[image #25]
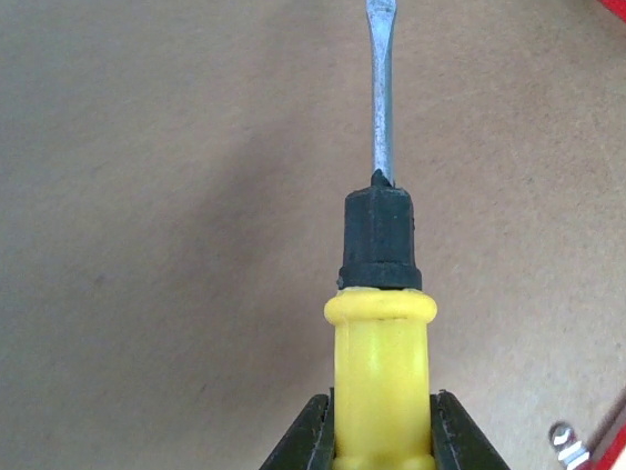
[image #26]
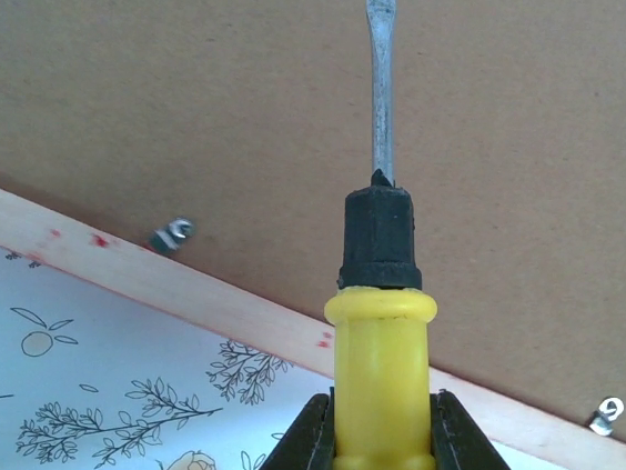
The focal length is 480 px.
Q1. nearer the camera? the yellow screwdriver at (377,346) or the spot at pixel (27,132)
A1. the yellow screwdriver at (377,346)

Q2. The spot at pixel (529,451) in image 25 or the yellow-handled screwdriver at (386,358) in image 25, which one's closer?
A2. the yellow-handled screwdriver at (386,358) in image 25

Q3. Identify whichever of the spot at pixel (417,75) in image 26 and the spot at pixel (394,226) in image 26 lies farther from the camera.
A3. the spot at pixel (417,75) in image 26

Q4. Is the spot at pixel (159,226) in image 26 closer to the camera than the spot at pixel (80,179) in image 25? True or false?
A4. false

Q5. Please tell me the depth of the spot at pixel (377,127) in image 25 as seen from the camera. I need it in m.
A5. 0.093 m

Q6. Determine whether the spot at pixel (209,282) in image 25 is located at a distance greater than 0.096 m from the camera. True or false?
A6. true

